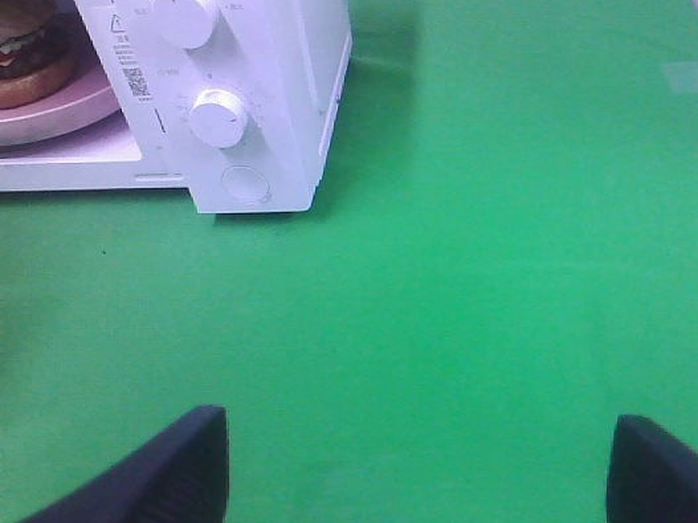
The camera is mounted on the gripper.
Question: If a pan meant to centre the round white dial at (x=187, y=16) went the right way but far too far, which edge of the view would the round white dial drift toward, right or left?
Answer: right

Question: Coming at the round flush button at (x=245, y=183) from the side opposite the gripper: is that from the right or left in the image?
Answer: left

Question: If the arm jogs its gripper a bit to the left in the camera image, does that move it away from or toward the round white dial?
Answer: toward

